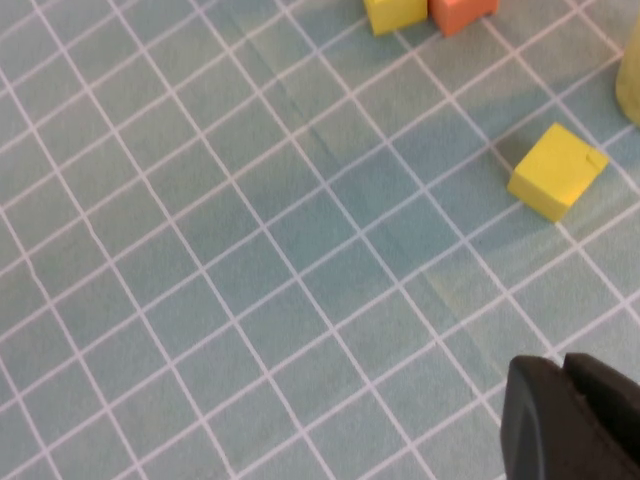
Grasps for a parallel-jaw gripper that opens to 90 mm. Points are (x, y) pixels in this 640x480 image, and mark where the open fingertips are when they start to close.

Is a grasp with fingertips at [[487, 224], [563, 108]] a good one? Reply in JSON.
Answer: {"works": true}

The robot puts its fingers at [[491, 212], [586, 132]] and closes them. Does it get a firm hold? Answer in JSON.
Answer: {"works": true}

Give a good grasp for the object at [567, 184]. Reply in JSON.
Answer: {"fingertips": [[510, 153], [595, 211]]}

